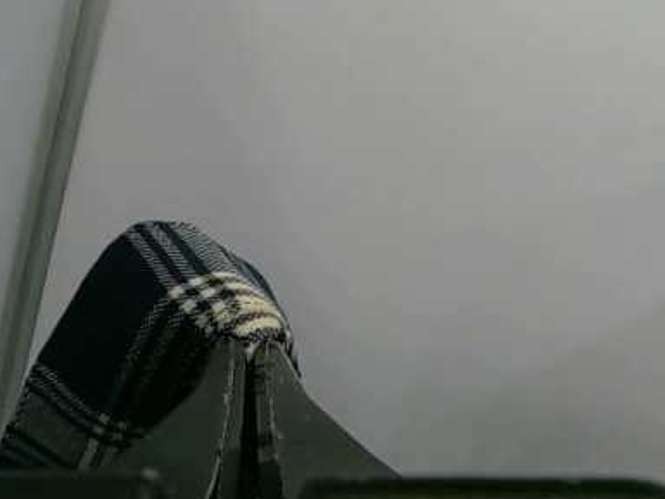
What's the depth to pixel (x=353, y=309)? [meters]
0.705 meters.
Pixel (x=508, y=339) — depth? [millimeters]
775 millimeters.
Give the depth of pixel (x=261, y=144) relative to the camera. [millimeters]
625 millimeters.
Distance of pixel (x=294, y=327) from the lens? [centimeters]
68.9 centimeters.
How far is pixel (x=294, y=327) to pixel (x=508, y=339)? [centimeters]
25.1 centimeters.
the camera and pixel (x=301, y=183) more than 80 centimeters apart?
No.
